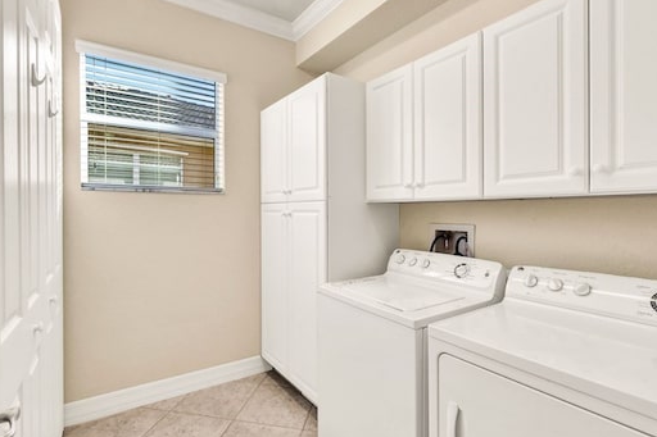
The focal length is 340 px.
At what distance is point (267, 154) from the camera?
2.63 meters

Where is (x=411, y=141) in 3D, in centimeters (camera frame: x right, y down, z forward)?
(45, -42, 187)

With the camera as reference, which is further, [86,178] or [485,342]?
[86,178]

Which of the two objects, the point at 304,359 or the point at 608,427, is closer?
the point at 608,427

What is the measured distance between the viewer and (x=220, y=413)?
218 centimetres

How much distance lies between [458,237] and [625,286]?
2.69 ft

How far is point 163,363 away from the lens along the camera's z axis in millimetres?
2349

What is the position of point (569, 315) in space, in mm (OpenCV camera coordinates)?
(910, 370, 1308)

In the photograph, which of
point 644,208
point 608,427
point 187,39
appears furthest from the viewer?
point 187,39

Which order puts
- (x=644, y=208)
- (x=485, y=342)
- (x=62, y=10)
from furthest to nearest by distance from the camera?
(x=62, y=10) > (x=644, y=208) > (x=485, y=342)

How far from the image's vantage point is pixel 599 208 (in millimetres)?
1451

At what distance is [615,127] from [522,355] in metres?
0.83

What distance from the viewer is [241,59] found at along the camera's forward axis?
2.67 m

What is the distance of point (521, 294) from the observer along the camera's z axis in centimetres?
149

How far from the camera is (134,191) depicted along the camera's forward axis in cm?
224

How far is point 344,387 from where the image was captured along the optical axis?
1.64 metres

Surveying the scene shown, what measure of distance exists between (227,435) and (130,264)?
4.05 feet

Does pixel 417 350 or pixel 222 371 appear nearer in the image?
pixel 417 350

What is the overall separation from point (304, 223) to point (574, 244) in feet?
4.60

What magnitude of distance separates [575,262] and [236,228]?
83.7 inches

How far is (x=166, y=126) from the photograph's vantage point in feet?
7.81

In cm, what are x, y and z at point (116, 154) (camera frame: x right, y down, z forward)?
(-139, -42, 221)

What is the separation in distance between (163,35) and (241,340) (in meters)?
2.30
